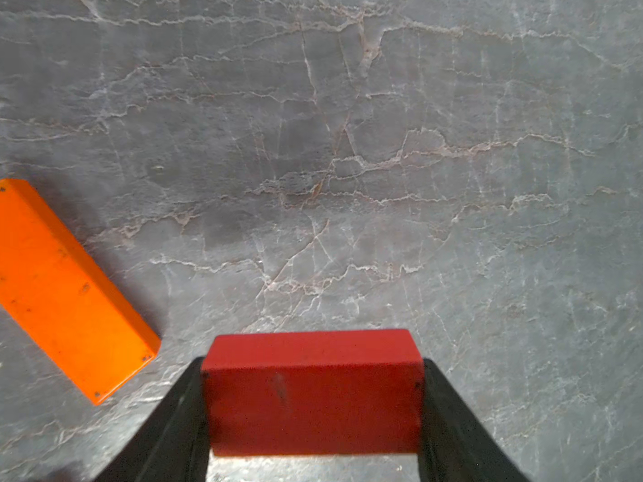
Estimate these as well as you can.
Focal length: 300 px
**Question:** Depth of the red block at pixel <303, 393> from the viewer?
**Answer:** 0.077 m

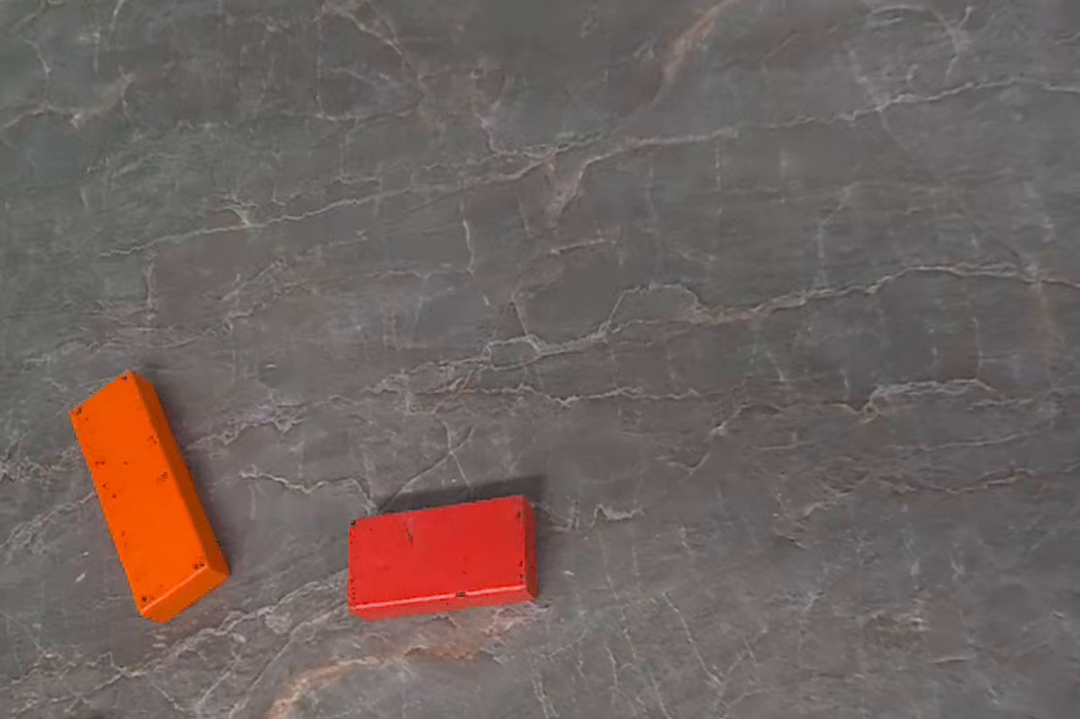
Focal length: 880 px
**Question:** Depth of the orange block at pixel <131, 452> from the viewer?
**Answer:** 0.330 m

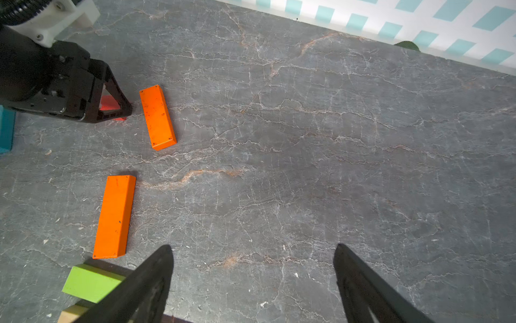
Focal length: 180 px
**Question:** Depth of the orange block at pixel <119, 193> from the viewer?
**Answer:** 0.228 m

